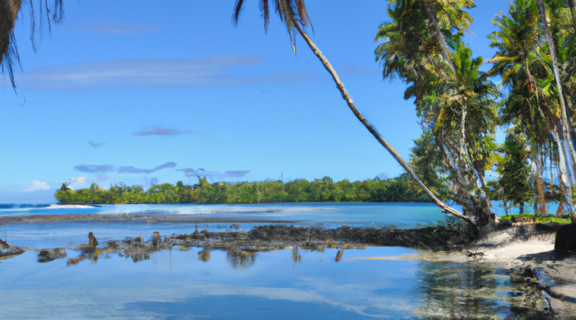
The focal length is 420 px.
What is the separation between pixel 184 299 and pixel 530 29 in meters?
20.0

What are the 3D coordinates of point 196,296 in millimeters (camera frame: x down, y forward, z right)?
(3136, 9695, -2093)

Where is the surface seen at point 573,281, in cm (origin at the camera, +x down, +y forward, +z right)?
(246, 857, 578)

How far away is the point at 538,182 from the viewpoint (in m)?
20.0

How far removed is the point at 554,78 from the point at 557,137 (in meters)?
2.64

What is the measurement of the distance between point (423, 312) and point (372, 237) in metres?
14.3

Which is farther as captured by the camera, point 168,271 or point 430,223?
point 430,223

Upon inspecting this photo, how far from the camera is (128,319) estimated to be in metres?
7.95

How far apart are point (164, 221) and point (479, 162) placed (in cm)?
2949

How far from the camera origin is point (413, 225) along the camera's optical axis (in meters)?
32.8

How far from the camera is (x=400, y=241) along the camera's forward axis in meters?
20.2

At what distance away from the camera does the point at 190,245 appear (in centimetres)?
1875

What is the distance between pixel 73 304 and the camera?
9078 mm

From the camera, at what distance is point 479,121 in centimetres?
1917

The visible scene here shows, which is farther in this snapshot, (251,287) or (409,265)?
(409,265)

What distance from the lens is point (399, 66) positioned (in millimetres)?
26156

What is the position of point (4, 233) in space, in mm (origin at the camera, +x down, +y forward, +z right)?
(4830, 27844, -18707)

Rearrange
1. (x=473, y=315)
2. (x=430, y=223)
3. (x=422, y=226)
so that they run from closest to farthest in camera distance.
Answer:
(x=473, y=315) < (x=422, y=226) < (x=430, y=223)

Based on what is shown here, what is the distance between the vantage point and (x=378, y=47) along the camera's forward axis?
27469mm

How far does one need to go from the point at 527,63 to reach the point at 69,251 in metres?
21.6

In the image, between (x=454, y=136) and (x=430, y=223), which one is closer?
(x=454, y=136)

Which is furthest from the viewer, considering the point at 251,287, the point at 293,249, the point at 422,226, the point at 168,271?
the point at 422,226

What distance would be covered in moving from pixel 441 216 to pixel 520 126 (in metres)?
37.1
